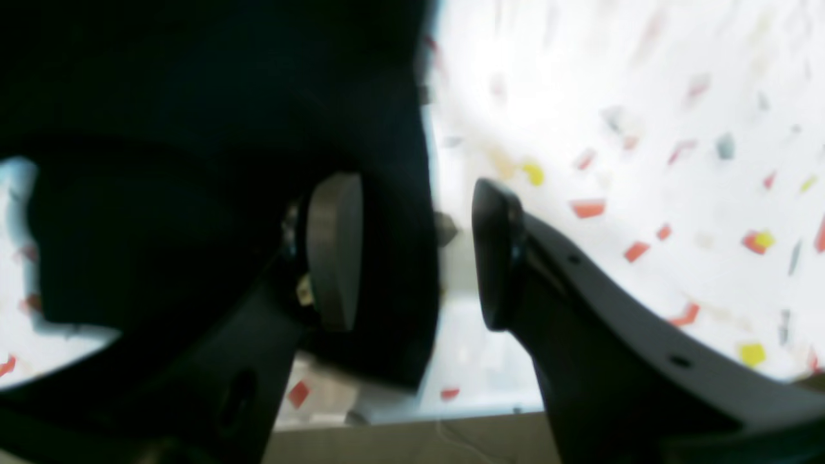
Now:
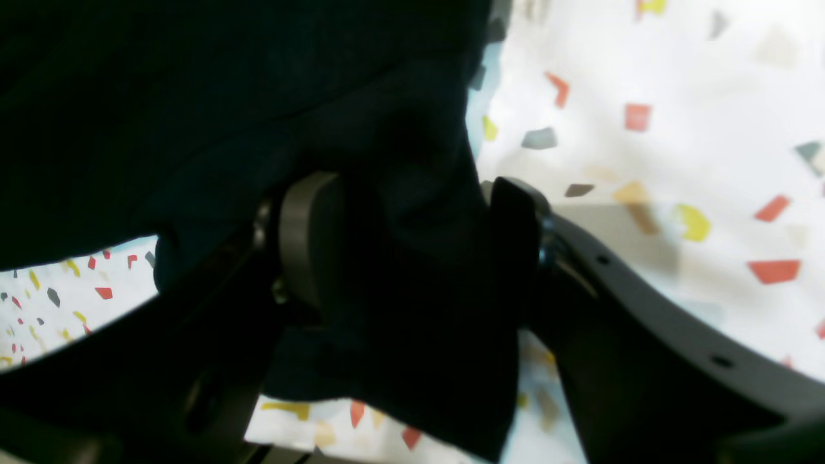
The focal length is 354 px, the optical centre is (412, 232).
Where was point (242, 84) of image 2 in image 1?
[136, 21]
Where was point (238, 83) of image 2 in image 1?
[131, 20]
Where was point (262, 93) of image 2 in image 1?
[159, 34]
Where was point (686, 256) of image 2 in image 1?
[547, 210]
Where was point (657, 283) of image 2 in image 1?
hidden
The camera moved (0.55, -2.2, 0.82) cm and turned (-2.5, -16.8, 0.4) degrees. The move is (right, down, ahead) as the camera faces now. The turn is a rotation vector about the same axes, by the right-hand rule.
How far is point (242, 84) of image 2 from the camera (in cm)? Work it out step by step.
Same point in image 1: (136, 21)
Lens distortion: small
With the camera's turn undone = (136, 21) rotated by (2.5, 16.8, -0.4) degrees = (270, 36)
Parallax in y = 36 − 84 = -48 px
Pixels from centre = 36 − 232 = -196 px
Depth = (focal length × move down − pixels from centre × move ahead) ÷ parallax = (354 × (-2.2) − (-196) × 0.82) ÷ (-48) = (-778.8 − (-160.72)) ÷ (-48) = -618.08 ÷ (-48) = 12.9 cm
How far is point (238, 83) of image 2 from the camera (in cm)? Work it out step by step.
Same point in image 1: (131, 20)
Lens distortion: small
With the camera's turn undone = (131, 20) rotated by (2.5, 16.8, -0.4) degrees = (266, 36)
Parallax in y = 36 − 83 = -47 px
Pixels from centre = 36 − 232 = -196 px
Depth = (focal length × move down − pixels from centre × move ahead) ÷ parallax = (354 × (-2.2) − (-196) × 0.82) ÷ (-47) = (-778.8 − (-160.72)) ÷ (-47) = -618.08 ÷ (-47) = 13.2 cm
